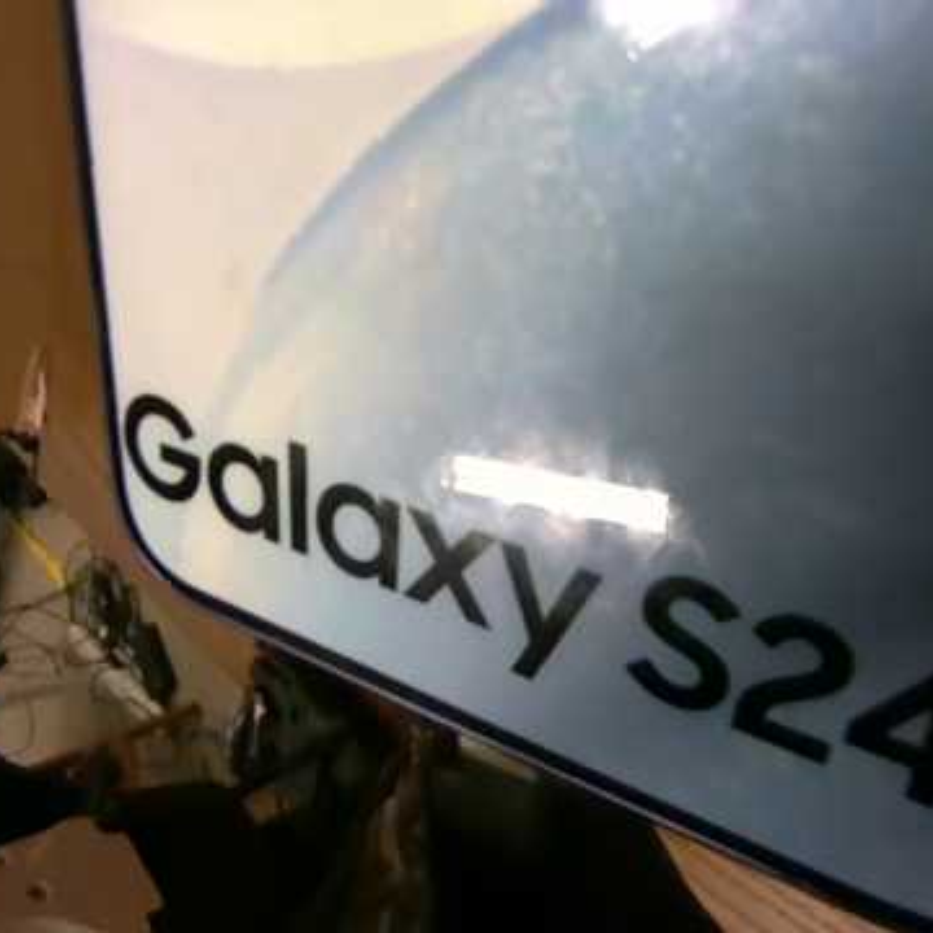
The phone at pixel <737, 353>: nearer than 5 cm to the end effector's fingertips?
no

